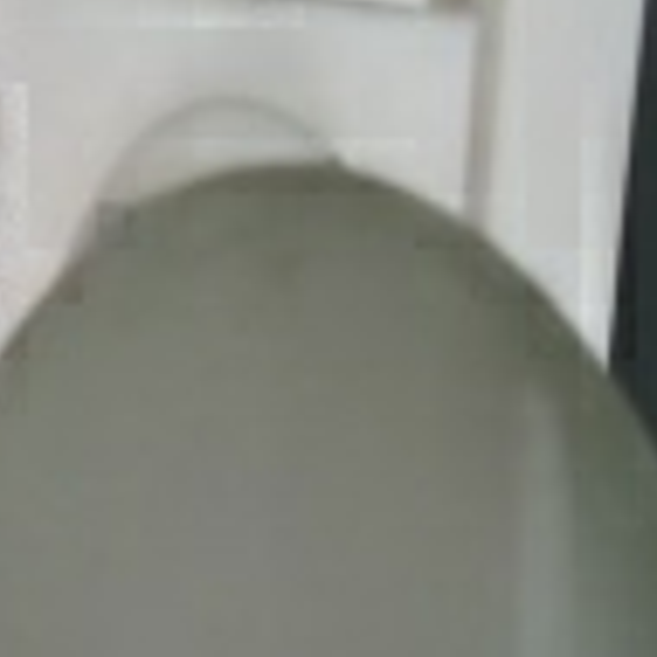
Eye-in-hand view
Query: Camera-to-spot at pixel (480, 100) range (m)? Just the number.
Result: 0.174
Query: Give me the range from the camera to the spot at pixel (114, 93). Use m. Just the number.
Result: 0.126
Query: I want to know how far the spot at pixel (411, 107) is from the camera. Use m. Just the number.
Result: 0.131
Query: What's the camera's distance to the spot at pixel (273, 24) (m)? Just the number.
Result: 0.127
